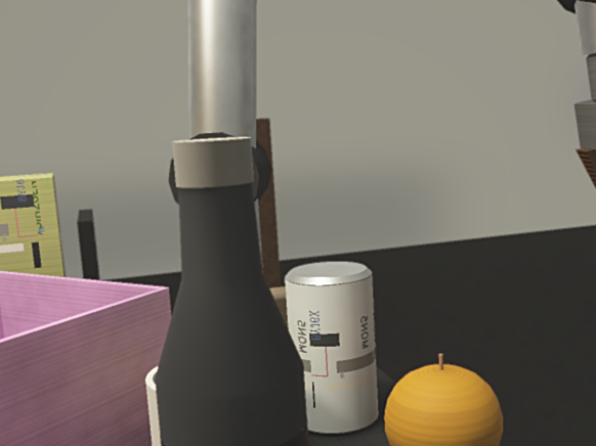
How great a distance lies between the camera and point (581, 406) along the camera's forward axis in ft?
8.011

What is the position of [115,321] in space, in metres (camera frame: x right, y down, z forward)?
(-0.123, 0.067, 0.500)

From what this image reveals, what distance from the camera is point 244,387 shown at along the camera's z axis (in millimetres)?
272

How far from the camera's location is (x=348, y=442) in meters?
0.538

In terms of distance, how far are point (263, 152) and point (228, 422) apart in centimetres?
43.5

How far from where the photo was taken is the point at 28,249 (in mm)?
675

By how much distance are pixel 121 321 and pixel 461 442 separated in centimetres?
23.7

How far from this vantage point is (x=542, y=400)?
2515 mm

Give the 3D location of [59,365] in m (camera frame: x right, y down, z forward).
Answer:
(-0.148, 0.089, 0.463)

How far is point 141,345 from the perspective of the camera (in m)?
0.521

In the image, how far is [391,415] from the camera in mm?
468

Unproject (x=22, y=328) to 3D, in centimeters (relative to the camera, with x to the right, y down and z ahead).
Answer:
(-23.5, 9.1, 63.7)

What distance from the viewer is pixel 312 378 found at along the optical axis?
54.3cm

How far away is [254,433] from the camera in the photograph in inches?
10.79
